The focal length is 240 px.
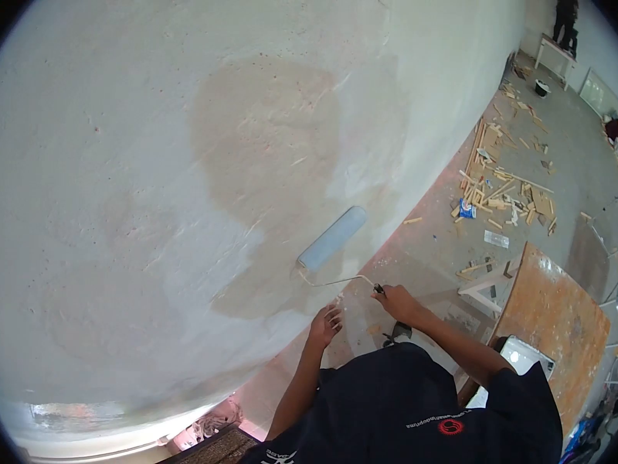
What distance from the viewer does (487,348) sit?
325 mm

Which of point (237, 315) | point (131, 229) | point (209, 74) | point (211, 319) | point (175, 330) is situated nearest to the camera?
point (209, 74)

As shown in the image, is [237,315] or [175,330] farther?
[237,315]

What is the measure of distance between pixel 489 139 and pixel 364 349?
2.065 meters

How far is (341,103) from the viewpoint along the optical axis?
0.367 metres

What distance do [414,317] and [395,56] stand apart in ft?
1.816

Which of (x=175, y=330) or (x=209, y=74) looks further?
(x=175, y=330)

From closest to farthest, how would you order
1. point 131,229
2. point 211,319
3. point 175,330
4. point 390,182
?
point 131,229
point 175,330
point 211,319
point 390,182

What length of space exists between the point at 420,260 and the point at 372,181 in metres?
0.973

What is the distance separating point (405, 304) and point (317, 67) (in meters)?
0.467

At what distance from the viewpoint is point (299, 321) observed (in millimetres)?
1113

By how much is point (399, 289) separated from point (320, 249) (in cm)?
24.3

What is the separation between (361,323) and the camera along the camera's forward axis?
137.1 centimetres

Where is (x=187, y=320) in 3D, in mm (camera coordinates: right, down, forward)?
(-259, 187, 430)

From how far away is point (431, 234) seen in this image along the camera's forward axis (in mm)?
1463

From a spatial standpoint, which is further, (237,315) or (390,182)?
(390,182)

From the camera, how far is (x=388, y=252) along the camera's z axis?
1476 millimetres

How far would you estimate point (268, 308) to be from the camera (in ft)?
2.377

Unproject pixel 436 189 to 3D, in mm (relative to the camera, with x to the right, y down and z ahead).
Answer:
(931, -308, 1529)

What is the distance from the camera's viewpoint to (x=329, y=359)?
1289mm

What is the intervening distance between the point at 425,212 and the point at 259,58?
156.4 cm

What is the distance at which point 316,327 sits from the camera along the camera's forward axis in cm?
60.3

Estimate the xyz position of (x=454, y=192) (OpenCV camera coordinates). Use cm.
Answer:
(107.5, -29.4, 150.3)
